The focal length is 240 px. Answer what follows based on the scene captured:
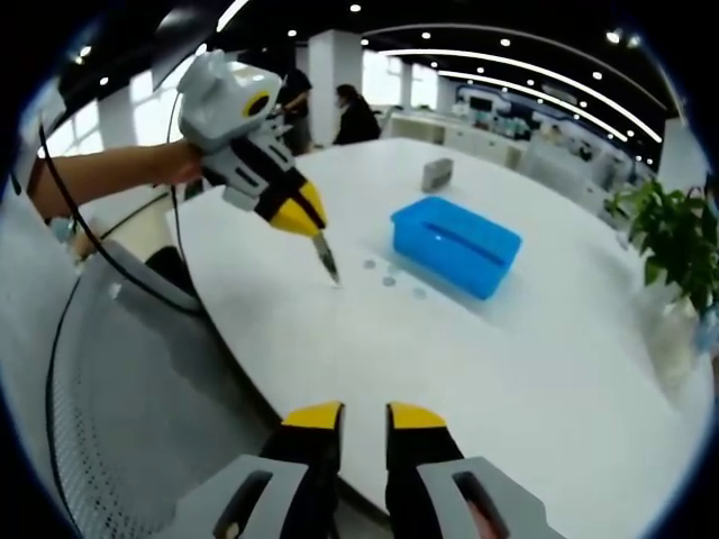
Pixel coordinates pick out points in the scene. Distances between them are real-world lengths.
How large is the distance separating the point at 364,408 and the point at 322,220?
0.583ft

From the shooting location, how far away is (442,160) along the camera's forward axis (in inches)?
19.92

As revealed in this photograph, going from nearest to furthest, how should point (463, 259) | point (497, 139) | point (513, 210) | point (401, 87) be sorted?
point (463, 259) → point (513, 210) → point (497, 139) → point (401, 87)

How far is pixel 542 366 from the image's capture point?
20.2 cm

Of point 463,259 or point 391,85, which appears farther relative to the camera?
point 391,85

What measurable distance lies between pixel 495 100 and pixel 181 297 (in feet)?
17.427

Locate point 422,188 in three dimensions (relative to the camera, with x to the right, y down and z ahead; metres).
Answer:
(0.141, -0.226, 0.514)

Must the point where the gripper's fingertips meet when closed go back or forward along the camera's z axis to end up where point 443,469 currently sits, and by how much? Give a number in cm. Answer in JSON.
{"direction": "back", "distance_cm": 7.8}

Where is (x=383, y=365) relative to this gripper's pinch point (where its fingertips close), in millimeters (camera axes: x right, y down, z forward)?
(16, 15, 90)

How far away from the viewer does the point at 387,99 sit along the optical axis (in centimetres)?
350.1

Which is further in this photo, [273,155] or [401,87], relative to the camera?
[401,87]

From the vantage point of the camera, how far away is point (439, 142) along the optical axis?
2479 mm

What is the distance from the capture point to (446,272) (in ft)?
0.967

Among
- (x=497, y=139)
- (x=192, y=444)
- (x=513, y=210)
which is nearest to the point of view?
(x=192, y=444)

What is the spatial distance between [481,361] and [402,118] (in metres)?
3.267

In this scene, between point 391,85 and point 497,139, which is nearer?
point 497,139

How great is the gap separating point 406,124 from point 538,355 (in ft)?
10.621

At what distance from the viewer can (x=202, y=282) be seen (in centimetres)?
29.3

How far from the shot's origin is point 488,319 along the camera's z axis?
25.4 centimetres

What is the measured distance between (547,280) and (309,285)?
371mm

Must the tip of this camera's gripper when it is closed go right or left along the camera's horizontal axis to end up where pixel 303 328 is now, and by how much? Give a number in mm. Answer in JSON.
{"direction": "left", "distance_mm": 67}

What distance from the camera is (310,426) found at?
79mm

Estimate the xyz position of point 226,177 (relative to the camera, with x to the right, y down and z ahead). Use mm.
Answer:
(-113, -89, 160)

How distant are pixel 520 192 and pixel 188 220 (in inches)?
37.45

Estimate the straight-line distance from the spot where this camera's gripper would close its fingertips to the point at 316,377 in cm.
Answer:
9.5

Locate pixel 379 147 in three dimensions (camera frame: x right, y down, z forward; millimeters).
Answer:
(67, -564, 865)

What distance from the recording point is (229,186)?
0.166 metres
